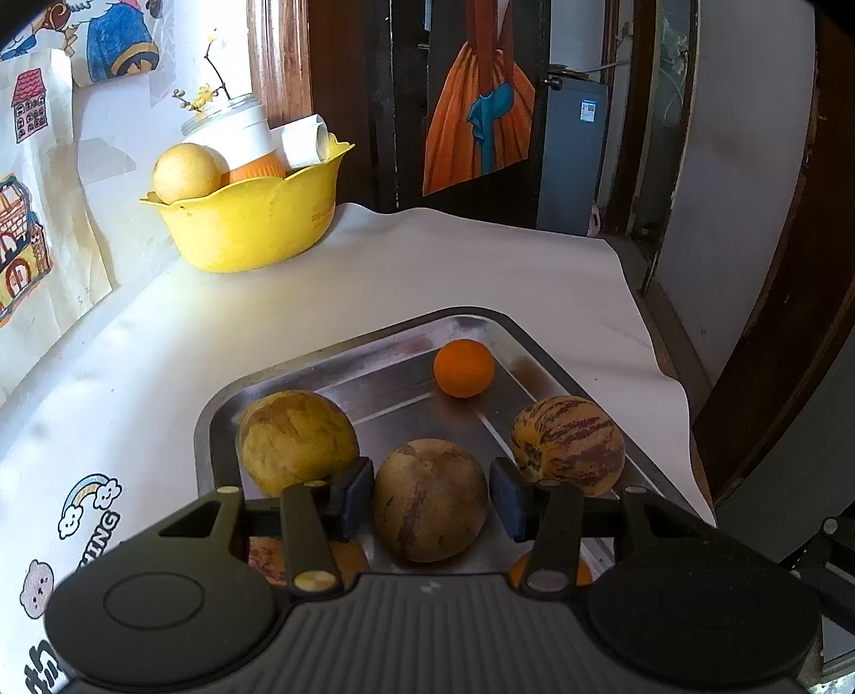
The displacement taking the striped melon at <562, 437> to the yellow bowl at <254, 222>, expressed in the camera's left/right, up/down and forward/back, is 19.7cm left, 14.8cm up and 13.9cm forward.
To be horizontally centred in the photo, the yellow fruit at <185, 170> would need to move right.
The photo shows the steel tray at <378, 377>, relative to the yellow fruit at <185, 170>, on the right.
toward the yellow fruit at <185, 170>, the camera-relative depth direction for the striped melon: farther
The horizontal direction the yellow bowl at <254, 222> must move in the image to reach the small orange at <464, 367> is right.
